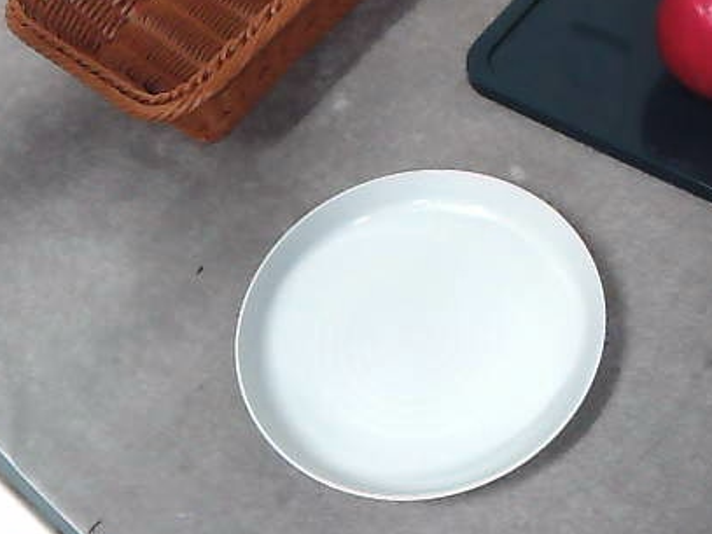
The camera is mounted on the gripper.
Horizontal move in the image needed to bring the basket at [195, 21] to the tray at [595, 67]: right.
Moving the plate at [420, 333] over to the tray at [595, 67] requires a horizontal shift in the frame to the right.
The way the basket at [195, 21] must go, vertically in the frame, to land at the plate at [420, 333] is down.
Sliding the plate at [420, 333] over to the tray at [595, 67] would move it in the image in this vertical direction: up.
